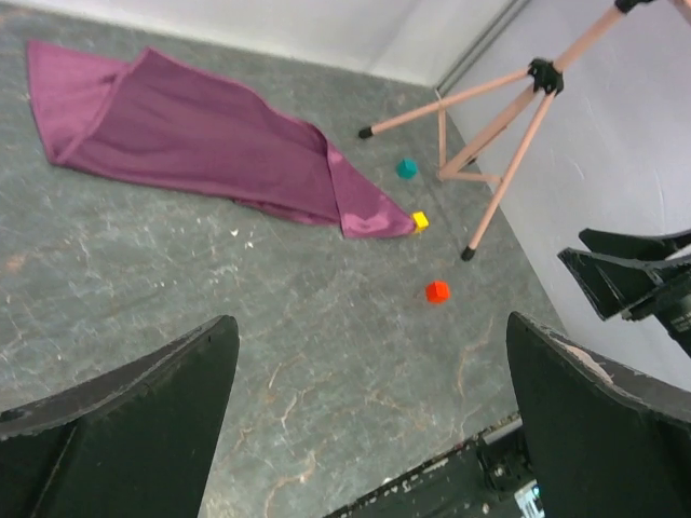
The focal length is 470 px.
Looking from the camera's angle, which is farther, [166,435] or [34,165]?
[34,165]

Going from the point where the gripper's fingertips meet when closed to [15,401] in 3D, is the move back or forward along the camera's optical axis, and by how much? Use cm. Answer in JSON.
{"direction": "forward", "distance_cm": 26.7}

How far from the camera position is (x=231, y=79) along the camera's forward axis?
74.5 cm

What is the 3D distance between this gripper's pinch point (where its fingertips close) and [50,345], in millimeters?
416

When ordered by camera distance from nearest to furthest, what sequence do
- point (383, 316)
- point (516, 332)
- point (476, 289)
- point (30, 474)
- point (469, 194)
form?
point (30, 474)
point (516, 332)
point (383, 316)
point (476, 289)
point (469, 194)

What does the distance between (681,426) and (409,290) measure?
66.1 cm

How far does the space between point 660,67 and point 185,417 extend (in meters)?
0.921

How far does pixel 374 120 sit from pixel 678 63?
1.702 ft

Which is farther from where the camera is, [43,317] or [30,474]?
[43,317]

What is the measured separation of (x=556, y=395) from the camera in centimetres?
10.2

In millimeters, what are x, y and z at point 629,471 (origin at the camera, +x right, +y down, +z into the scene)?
(46, 35, 72)

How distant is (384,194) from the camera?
29.91 inches

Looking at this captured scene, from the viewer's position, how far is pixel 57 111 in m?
0.566

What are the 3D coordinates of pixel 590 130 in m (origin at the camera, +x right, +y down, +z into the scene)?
(0.461, -0.243, 0.847)

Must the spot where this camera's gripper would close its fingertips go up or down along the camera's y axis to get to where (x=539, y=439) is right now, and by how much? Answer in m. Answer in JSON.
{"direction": "down", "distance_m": 0.026}

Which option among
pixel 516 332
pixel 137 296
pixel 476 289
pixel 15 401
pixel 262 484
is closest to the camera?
pixel 516 332

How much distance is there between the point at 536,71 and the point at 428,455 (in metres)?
0.560

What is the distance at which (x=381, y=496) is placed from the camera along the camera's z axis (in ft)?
1.752

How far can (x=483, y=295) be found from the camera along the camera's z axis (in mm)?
805

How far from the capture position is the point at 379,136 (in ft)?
2.872

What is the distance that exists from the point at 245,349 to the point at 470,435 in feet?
1.108

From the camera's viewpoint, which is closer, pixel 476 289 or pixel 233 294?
pixel 233 294

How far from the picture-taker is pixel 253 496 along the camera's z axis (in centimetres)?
47.0

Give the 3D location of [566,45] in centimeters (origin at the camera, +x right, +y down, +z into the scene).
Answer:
(42.7, -41.3, 87.2)

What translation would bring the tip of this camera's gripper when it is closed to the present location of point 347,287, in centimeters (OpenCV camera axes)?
(-0.5, 2.1, 51.1)

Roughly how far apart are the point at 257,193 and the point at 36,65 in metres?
0.298

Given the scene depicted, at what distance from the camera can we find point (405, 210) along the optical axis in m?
0.806
